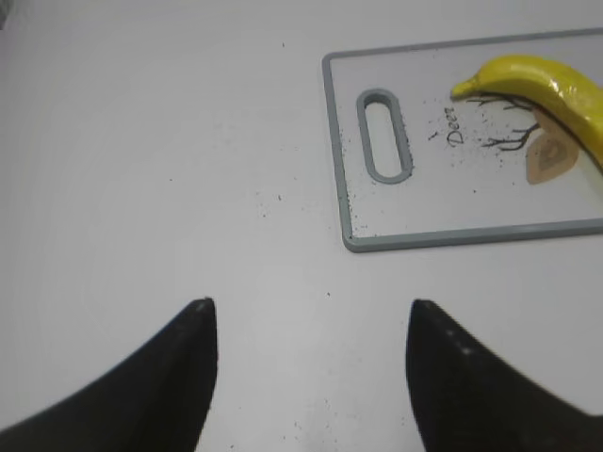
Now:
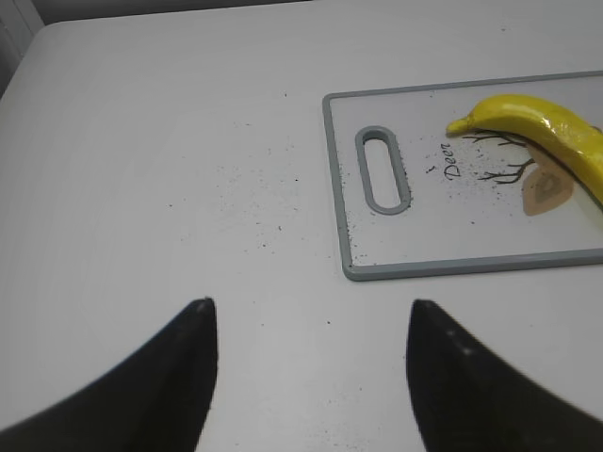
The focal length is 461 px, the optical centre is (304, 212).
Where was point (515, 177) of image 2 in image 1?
[520, 143]
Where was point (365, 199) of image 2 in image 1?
[365, 167]
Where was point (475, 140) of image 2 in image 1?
[480, 104]
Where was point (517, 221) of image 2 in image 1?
[520, 190]
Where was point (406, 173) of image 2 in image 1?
[408, 140]
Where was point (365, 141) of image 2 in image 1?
[366, 105]
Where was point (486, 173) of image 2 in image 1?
[490, 140]
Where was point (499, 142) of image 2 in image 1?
[505, 106]
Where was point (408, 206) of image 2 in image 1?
[409, 175]
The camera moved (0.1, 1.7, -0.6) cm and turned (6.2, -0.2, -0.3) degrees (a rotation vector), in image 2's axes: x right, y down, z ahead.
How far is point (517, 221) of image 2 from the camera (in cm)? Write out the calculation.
In image 1: (520, 190)
Lens distortion: small
Without the rotation = (520, 190) rotated by (-6.2, 0.2, 0.3) degrees = (522, 241)
Shift in y = 241 - 221 = 20 px
Pixels from centre = 241 - 212 = 29 px
Depth = (focal length * move down - pixels from centre * move ahead) / shift = (461 * 1.7 - 29 * (-0.6)) / 20 = (783.7 - (-17.4)) / 20 = 801.1 / 20 = 40.1 cm
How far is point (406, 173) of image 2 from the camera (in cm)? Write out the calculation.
In image 1: (408, 140)
Lens distortion: small
Without the rotation = (408, 140) rotated by (-6.2, 0.2, 0.3) degrees = (409, 191)
Shift in y = 191 - 173 = 18 px
Pixels from centre = 191 - 212 = -21 px
Depth = (focal length * move down - pixels from centre * move ahead) / shift = (461 * 1.7 - (-21) * (-0.6)) / 18 = (783.7 - 12.6) / 18 = 771.1 / 18 = 42.8 cm
